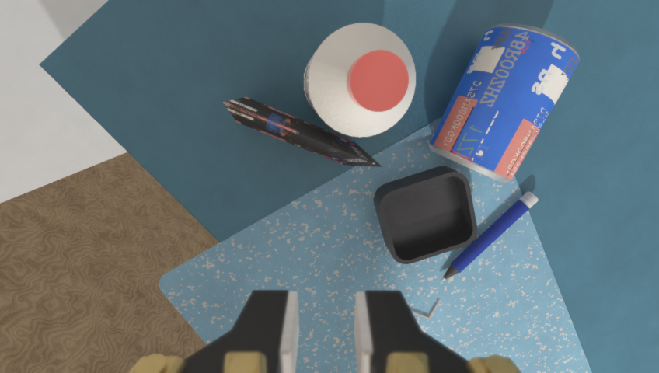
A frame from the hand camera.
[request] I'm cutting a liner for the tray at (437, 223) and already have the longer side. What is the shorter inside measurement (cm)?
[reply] 7.0 cm
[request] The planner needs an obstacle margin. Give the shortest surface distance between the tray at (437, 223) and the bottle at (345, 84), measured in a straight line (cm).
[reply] 7.0 cm
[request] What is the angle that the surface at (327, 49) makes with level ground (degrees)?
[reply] 53 deg
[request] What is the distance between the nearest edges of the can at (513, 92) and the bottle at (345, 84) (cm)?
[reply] 5.3 cm
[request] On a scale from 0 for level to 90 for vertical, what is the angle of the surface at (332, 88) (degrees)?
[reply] 53 deg
